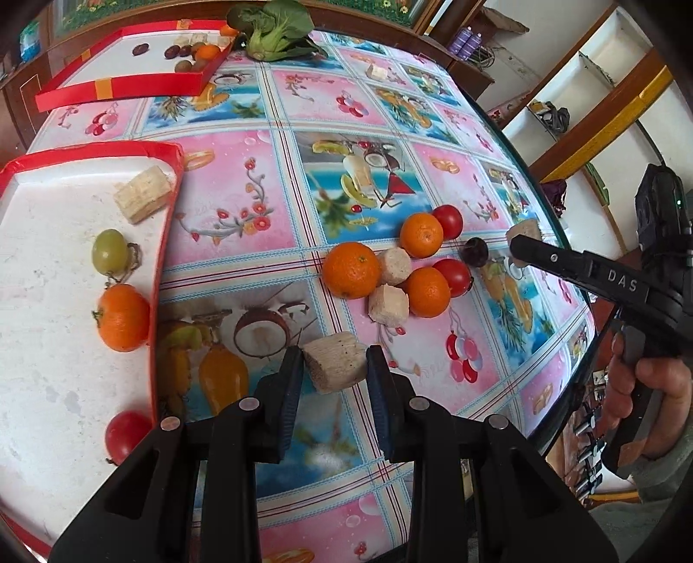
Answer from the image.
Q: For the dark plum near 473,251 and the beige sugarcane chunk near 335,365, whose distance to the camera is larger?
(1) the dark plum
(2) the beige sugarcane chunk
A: (1)
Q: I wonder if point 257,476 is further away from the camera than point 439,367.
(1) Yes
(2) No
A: (2)
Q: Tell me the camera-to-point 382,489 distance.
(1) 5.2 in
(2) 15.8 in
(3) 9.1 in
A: (1)
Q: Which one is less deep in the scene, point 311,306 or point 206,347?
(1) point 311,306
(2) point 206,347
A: (2)
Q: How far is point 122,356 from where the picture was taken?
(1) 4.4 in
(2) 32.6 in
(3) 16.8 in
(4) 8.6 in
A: (1)
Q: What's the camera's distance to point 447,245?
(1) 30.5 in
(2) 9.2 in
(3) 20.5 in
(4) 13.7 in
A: (2)
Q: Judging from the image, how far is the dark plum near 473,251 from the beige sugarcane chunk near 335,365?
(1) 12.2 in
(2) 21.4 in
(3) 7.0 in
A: (3)
